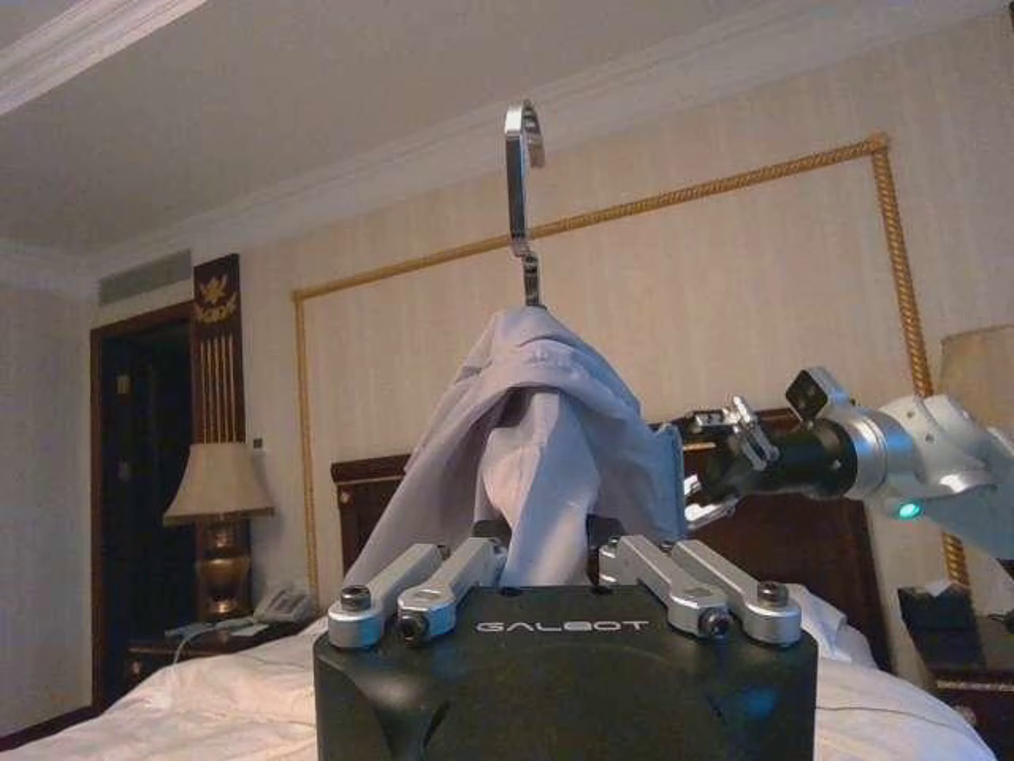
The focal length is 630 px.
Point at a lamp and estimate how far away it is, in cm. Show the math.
Position in the image: (219, 495)
Edges: (198, 599), (235, 443)
Size in the image = √((235 - 198)² + (599 - 443)²) = 160 px
True size ≈ 67.9 cm
Depth = focal length × true size / size in the image = 630 × 67.9 / 160 = 267.4 cm
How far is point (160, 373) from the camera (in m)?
3.628
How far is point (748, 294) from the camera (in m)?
2.045
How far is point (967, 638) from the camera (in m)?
1.469
